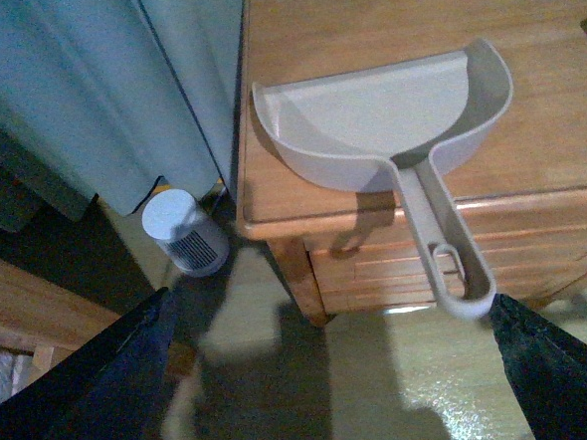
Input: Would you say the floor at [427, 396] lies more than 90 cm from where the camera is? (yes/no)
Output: no
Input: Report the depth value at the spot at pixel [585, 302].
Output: about 70.1 cm
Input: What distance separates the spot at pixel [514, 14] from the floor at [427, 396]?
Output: about 58.5 cm
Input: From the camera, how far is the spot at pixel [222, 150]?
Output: about 76.3 cm
